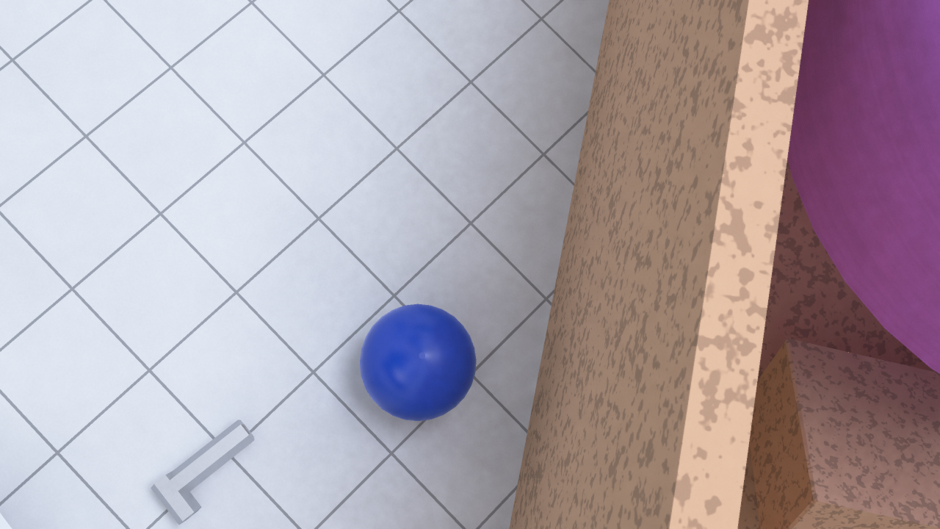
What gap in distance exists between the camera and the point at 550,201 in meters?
0.362

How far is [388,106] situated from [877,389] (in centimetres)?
20.2

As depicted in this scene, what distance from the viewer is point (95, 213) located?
1.116ft

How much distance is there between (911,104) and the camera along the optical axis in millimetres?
212

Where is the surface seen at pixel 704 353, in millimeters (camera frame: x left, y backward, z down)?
(-45, -179, 17)

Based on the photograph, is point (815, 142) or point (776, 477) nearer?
point (815, 142)

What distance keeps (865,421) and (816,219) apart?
0.266 feet

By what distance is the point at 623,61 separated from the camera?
12.61 inches

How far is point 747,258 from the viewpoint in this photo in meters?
0.185

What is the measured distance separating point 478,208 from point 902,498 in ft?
0.570

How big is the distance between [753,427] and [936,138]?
6.10 inches

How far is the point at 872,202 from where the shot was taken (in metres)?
0.239

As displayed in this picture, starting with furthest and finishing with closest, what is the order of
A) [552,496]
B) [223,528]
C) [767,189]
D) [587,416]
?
[223,528], [552,496], [587,416], [767,189]

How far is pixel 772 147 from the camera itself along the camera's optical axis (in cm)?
19.0

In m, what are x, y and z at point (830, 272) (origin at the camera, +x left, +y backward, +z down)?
(-0.140, -0.366, 0.003)

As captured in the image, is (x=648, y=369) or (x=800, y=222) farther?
(x=800, y=222)

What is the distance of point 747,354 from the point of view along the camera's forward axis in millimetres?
180
